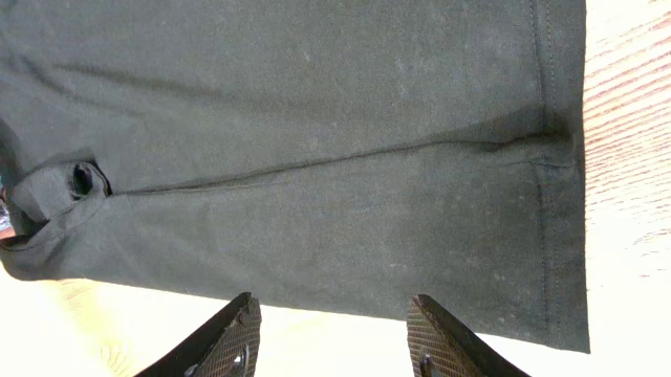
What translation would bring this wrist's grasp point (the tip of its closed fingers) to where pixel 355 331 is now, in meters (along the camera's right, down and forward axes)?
(0.018, 0.077, 0.169)

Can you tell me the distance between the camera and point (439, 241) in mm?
210

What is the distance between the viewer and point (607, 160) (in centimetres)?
16.2

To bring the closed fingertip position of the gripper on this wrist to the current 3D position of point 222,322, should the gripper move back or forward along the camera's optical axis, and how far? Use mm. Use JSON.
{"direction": "back", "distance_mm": 22}

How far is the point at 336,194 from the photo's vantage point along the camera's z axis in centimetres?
23.2

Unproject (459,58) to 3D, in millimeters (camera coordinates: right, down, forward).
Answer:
(66, -67, 174)

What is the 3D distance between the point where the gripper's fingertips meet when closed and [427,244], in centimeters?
13.4

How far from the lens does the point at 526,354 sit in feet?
0.69

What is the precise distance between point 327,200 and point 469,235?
9.3cm

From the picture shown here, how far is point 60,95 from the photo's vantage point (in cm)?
33.6

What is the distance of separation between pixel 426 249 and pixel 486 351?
157 millimetres

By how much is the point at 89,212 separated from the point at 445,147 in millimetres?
367

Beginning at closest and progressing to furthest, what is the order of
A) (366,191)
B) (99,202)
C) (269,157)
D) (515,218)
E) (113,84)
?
(515,218) < (366,191) < (269,157) < (113,84) < (99,202)

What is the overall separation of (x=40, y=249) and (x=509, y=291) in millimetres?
521

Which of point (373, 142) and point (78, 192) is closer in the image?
point (373, 142)

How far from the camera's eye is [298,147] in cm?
23.4

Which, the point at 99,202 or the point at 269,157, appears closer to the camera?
the point at 269,157

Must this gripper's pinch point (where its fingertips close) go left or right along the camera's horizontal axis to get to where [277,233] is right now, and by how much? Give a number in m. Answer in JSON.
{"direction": "left", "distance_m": 0.043}

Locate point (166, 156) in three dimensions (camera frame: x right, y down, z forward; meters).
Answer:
(-0.146, -0.027, 0.298)

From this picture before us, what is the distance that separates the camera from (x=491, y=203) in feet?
0.62

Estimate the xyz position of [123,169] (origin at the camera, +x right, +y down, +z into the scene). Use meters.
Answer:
(-0.204, -0.018, 0.329)

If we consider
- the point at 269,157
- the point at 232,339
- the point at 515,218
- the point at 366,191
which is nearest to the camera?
the point at 232,339

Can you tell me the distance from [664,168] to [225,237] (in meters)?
0.28

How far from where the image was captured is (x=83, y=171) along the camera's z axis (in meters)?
0.35

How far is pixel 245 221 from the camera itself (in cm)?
27.6

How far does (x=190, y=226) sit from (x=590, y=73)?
0.998 ft

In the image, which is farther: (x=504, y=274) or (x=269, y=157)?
(x=269, y=157)
